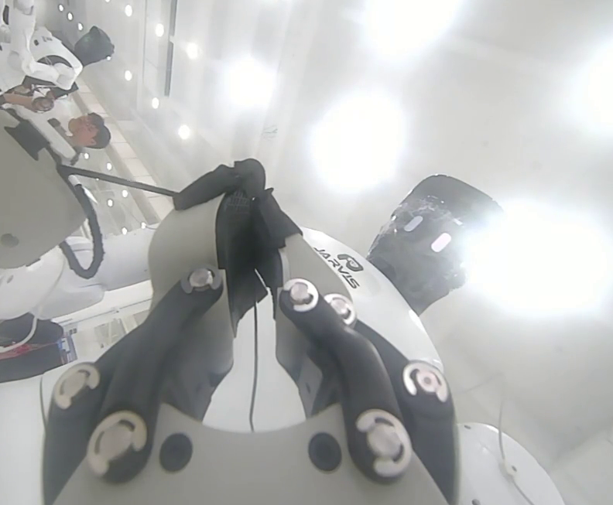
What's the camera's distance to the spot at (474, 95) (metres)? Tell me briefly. Looks like 3.04 m.
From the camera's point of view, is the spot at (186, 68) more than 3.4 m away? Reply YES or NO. YES.
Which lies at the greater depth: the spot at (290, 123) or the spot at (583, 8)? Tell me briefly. The more distant is the spot at (290, 123).
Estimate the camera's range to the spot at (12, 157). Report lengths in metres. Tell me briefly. I'd say 0.08 m.
